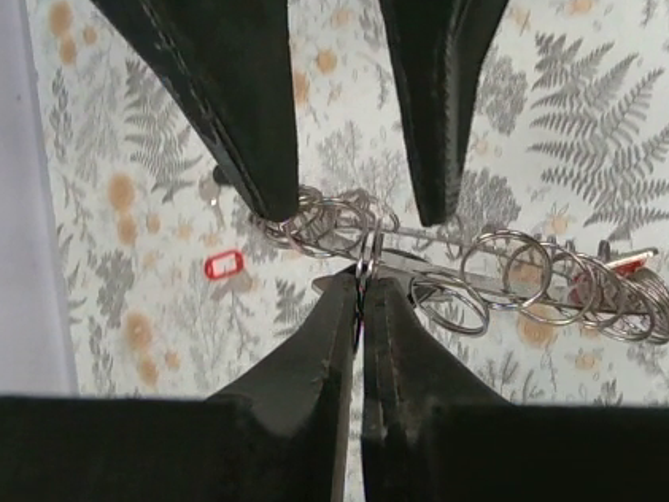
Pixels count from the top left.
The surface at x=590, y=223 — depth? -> 41.8 centimetres.
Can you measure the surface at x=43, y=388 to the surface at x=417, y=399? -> 74.0 centimetres.
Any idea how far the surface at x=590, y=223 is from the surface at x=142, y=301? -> 44.9 centimetres.
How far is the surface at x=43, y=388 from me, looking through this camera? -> 72.2 centimetres.
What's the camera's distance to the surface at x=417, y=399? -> 7.6 centimetres.
